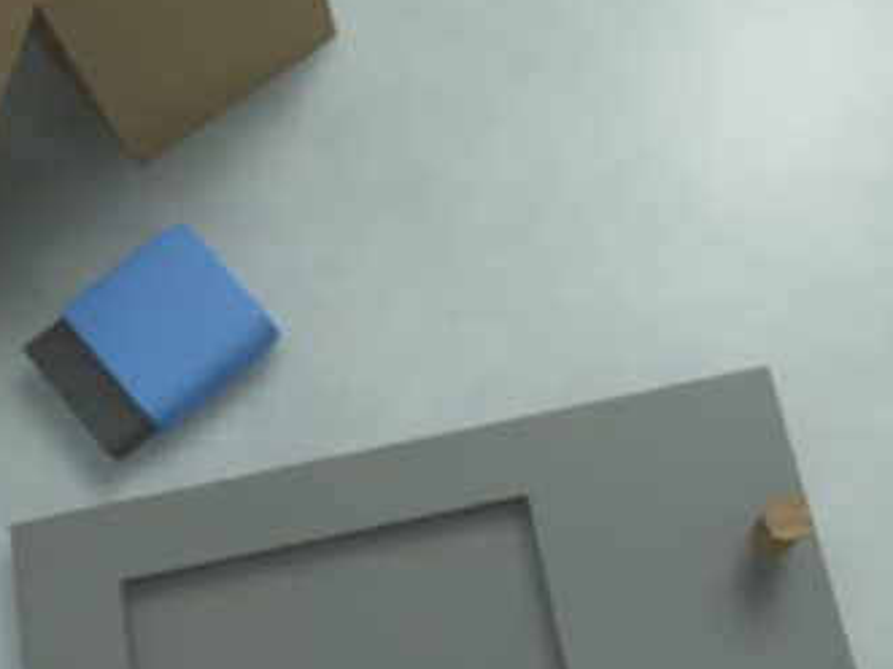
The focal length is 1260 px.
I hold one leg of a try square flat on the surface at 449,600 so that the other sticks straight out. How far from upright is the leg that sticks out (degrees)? 0 deg
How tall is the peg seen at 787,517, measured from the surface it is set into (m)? 0.02 m
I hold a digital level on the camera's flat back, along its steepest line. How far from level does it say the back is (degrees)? 22 deg
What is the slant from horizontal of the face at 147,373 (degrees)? 0 deg
